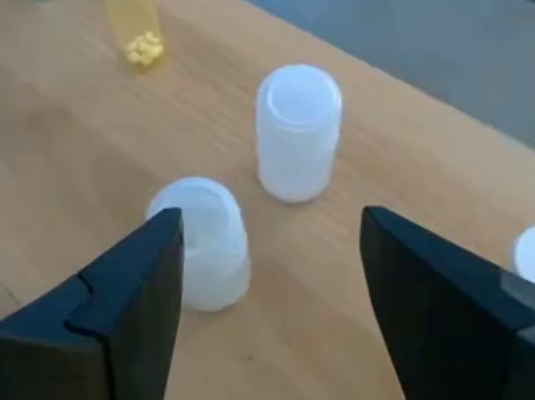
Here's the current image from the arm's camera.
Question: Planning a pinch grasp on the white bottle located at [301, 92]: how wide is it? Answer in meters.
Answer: 0.032

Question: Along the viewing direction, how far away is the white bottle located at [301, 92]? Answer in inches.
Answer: 7.5

